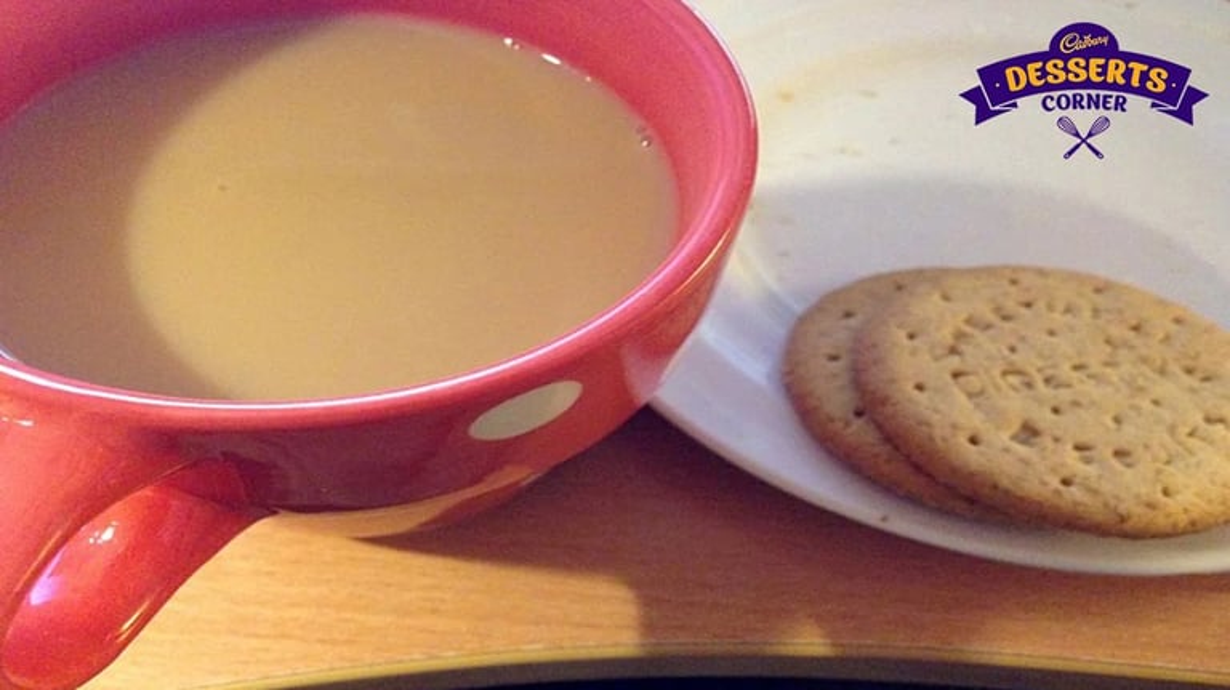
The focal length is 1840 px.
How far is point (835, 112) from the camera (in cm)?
39.5
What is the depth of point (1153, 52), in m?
0.402
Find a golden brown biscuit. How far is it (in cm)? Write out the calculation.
Pixel: (843, 401)
Endpoints: (820, 298), (897, 493)
Size in the image = sqrt((897 - 820)^2 + (493 - 298)^2) = 210 px
Actual size ≈ 3.7 cm
Distance = focal length * actual size / size in the image = 1840 * 3.7 / 210 = 32.4 cm
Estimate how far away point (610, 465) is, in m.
0.325
